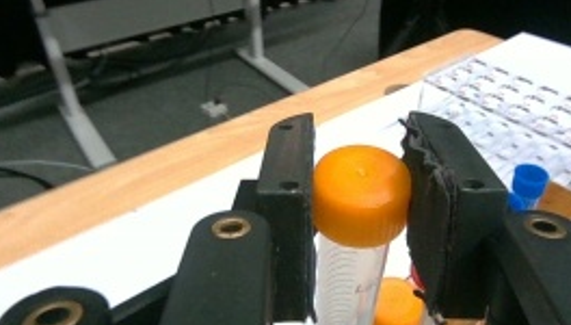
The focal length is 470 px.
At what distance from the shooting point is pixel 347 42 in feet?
7.15

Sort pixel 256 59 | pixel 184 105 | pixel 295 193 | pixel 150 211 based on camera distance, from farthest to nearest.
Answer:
pixel 256 59 > pixel 184 105 > pixel 150 211 > pixel 295 193

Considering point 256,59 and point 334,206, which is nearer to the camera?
point 334,206

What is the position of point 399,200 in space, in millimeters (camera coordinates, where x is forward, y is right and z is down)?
(93, 23, 7)

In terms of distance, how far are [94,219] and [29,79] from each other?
1800 mm

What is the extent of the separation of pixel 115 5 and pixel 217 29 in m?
0.78

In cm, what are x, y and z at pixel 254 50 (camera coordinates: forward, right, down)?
(195.5, -12.8, -46.6)

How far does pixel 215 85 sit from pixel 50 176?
2.288 feet

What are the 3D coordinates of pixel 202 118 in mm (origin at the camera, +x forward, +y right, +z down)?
(1698, -294, -160)

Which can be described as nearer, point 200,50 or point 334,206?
point 334,206

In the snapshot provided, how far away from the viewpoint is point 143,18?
5.626 feet

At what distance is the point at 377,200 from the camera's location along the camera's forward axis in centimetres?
9.1

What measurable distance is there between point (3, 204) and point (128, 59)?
938mm

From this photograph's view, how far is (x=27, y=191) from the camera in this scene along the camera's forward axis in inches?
56.00

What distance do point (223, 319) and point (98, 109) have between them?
186.4 centimetres

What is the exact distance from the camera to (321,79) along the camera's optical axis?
190.1 centimetres

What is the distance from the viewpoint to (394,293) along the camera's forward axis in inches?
6.77

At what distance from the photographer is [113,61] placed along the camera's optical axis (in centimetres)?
209.9

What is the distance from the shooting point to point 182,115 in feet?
5.65

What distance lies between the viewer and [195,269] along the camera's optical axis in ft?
0.20

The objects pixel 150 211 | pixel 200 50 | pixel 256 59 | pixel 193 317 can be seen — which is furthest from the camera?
pixel 200 50

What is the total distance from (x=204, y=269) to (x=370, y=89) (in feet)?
1.81
